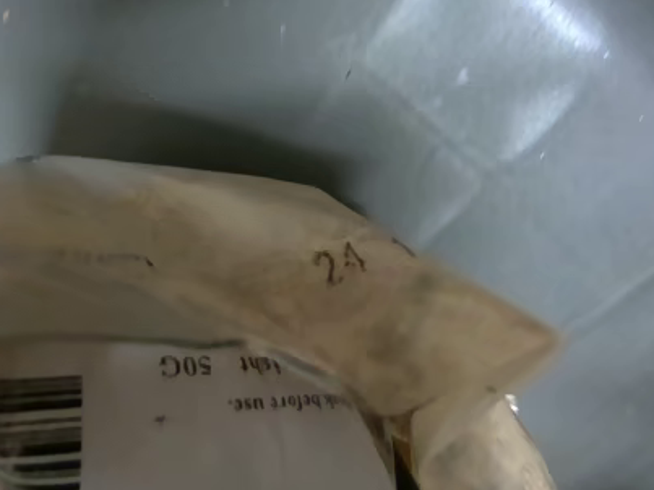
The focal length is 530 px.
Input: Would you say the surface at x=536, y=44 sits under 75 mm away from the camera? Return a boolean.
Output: False
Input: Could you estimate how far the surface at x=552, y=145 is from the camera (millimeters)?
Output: 115 mm.
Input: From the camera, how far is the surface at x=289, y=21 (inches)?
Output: 4.3 in.
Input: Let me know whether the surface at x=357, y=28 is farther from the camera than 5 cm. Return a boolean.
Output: True
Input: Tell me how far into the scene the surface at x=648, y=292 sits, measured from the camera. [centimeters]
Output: 12.5 cm.
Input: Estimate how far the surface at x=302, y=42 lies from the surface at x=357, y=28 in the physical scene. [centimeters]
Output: 1.2 cm.
